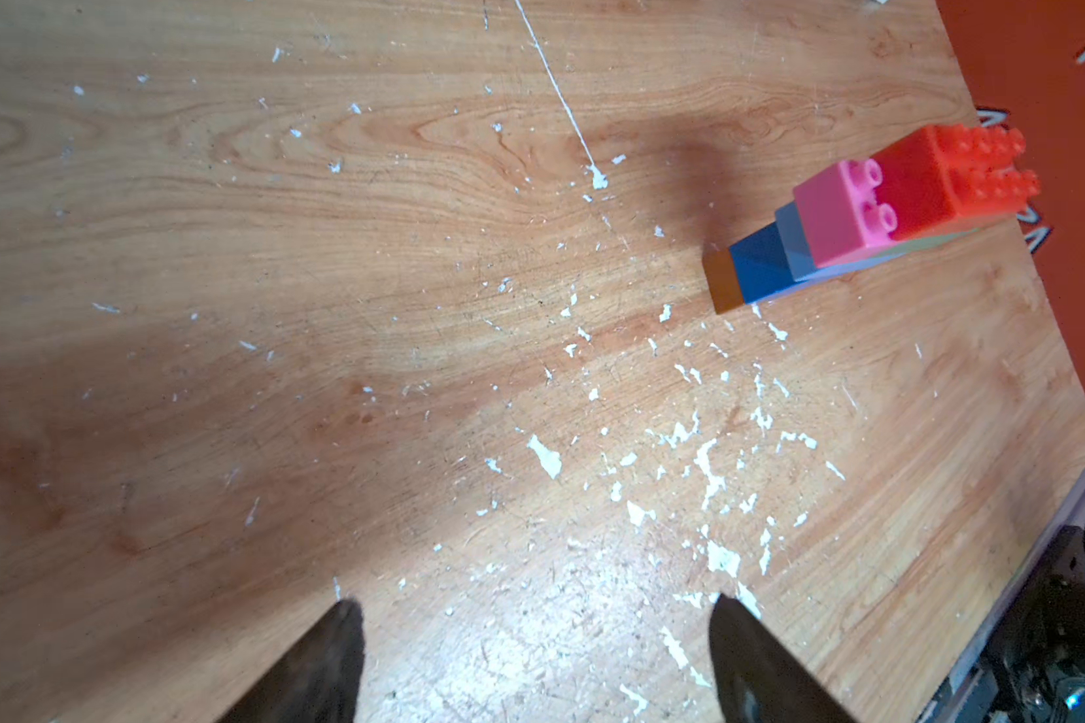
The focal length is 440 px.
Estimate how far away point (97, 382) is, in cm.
13.6
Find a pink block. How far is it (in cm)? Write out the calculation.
Location: (848, 224)
Opposite edges: (831, 166), (861, 259)
Size in the image = √((861 - 831)² + (259 - 166)²) = 98 px
Actual size ≈ 3.5 cm
Distance = focal length × actual size / size in the image = 440 × 3.5 / 98 = 15.7 cm
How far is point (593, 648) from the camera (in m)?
0.190
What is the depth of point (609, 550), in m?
0.201
